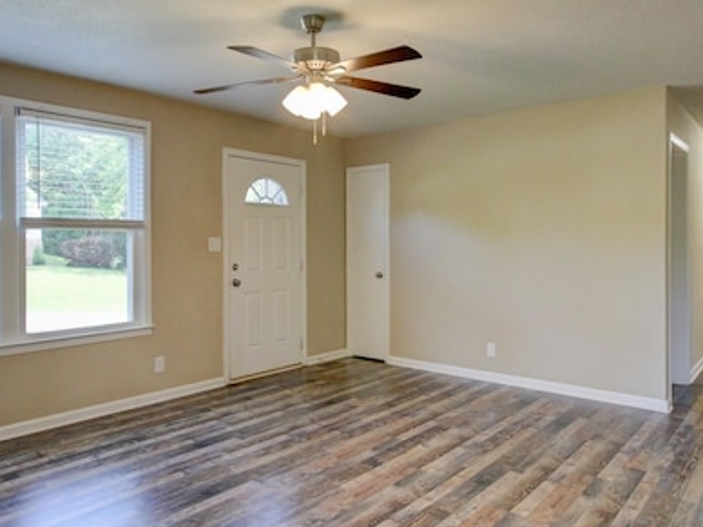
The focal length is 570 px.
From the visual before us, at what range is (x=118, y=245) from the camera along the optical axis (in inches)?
173

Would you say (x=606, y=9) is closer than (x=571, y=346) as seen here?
Yes

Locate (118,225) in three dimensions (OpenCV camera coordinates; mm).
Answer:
(-1795, -293, 4319)

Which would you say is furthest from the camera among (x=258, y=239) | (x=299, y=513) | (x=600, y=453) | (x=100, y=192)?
(x=258, y=239)

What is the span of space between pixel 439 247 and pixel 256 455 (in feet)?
9.64

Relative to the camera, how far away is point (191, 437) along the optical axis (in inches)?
148

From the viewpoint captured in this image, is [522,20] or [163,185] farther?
[163,185]

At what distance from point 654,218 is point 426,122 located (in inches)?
86.5

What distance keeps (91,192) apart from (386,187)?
9.76 ft

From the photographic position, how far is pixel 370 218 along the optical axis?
6.21 metres

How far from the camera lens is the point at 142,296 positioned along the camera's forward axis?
4.49m

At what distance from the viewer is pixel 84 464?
3.28 meters

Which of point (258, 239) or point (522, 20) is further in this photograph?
point (258, 239)

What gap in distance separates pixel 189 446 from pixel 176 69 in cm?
252

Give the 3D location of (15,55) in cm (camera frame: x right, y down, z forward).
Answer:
(-213, -132, 354)

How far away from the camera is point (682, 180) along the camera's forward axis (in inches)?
203

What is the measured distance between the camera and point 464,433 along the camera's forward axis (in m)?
3.86

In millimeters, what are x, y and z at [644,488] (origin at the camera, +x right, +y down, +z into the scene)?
(1533, 1180, 3035)

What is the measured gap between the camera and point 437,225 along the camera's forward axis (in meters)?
5.65

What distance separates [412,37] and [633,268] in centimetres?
257

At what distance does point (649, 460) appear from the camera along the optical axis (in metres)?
3.41

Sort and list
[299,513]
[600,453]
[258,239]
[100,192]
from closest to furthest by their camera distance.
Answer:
[299,513]
[600,453]
[100,192]
[258,239]

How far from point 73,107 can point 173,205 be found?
106cm
